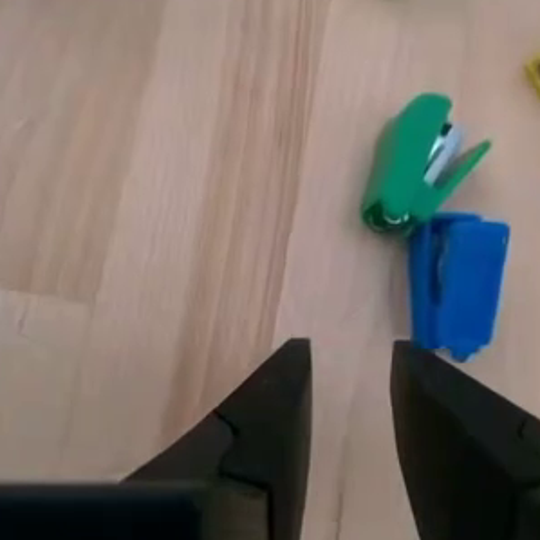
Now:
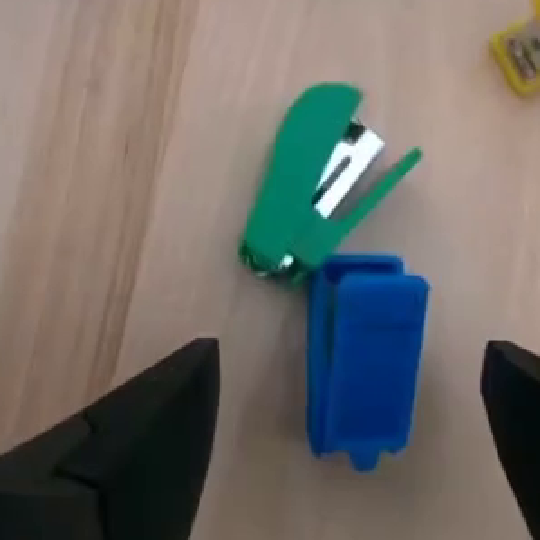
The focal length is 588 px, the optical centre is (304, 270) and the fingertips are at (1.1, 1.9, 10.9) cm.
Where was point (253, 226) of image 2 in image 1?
[384, 192]
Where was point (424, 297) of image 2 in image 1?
[507, 238]
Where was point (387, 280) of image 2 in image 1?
[484, 226]
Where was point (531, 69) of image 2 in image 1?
out of view
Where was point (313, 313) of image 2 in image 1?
[418, 255]
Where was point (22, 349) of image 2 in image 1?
[215, 282]
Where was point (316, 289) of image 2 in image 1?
[424, 238]
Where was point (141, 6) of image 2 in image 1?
[285, 32]
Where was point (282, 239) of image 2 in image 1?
[405, 201]
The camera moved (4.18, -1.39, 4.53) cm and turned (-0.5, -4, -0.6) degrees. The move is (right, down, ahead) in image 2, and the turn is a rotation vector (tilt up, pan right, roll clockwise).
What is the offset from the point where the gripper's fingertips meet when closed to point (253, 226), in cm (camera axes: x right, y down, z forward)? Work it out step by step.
Same point in image 1: (384, 192)
Lens distortion: small
Without the rotation = (384, 192) rotated by (0.5, 4, 0.6) degrees = (427, 187)
Disparity in x = 427 - 253 = 174 px
Pixels from centre = 427 - 304 = 123 px
Depth = (focal length * move right - pixels from centre * move ahead) / disparity = (588 * 4.18 - 123 * 4.53) / 174 = (2457.84 - 557.19) / 174 = 1900.65 / 174 = 10.9 cm
Right of the camera = (x - centre x) * depth / focal length = (253 - 304) * 10.9 / 588 = -0.9 cm
Down from the camera = (y - centre y) * depth / focal length = (226 - 270) * 10.9 / 588 = -0.8 cm
Offset = (right, down, depth) - fingertips = (-0.9, -0.8, 10.9) - (1.1, 1.9, 10.9) = (-2.0, -2.7, 0.0) cm
Would closing now pinch that exact spot? no
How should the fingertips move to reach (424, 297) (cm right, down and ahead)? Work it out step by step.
Same point in image 1: (507, 238)
Lens distortion: small
Without the rotation = (507, 238) rotated by (0.5, 4, 0.6) degrees = (555, 234)
Disparity in x = 555 - 424 = 131 px
Pixels from centre = 555 - 304 = 251 px
Depth = (focal length * move right - pixels from centre * move ahead) / disparity = (588 * 4.18 - 251 * 4.53) / 131 = (2457.84 - 1137.03) / 131 = 1320.81 / 131 = 10.1 cm
Right of the camera = (x - centre x) * depth / focal length = (424 - 304) * 10.1 / 588 = 2.1 cm
Down from the camera = (y - centre y) * depth / focal length = (297 - 270) * 10.1 / 588 = 0.5 cm
Offset = (right, down, depth) - fingertips = (2.1, 0.5, 10.1) - (1.1, 1.9, 10.9) = (1.0, -1.4, -0.8) cm
Would closing now pinch that exact spot? maybe
